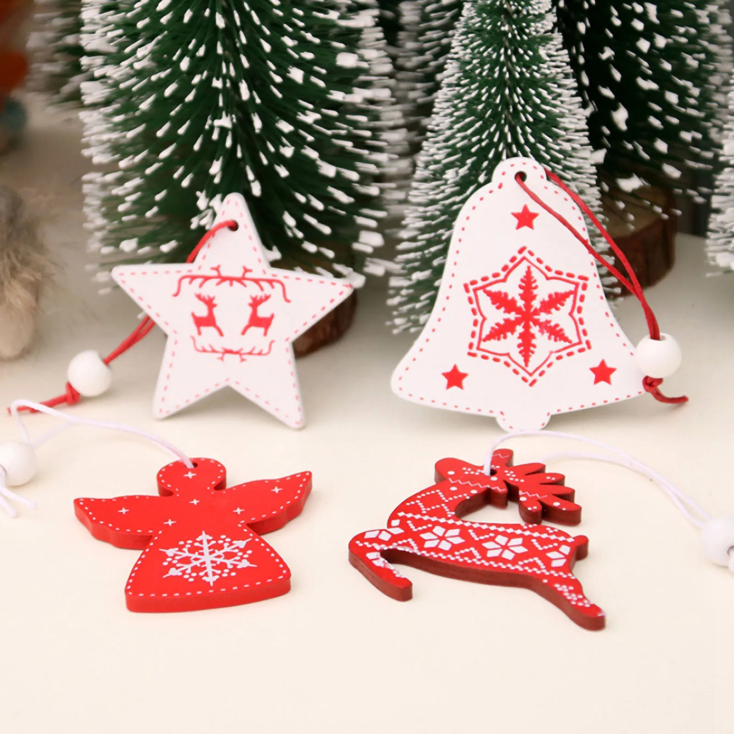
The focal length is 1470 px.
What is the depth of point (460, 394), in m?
0.320
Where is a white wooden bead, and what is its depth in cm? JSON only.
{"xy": [658, 356], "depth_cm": 31.3}
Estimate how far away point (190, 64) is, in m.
0.318
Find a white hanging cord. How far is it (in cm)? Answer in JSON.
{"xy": [616, 460], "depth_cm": 30.8}
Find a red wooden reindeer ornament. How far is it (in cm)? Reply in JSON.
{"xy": [483, 542], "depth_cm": 28.0}
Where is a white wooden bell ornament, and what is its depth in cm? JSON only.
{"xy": [527, 312], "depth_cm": 31.9}
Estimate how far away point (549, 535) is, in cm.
28.0
